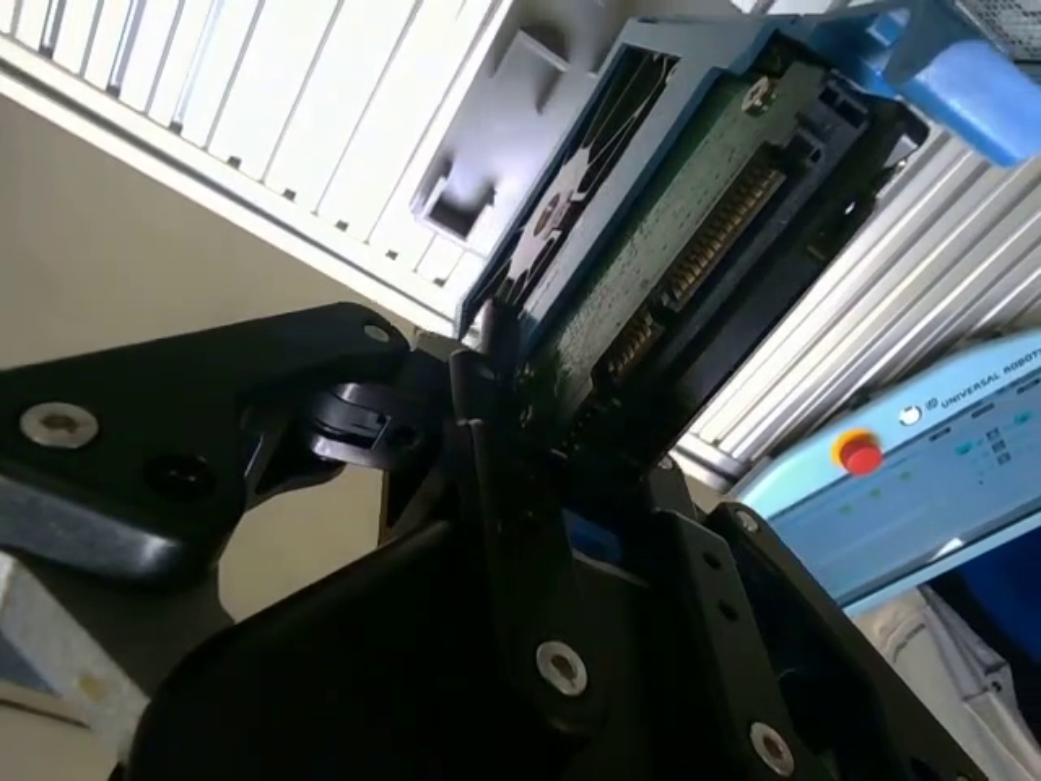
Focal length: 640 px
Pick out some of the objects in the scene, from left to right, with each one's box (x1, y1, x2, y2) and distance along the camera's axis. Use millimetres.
white ribbed plastic tray: [0, 0, 511, 327]; 419 mm
gray plastic part: [413, 0, 641, 254]; 406 mm

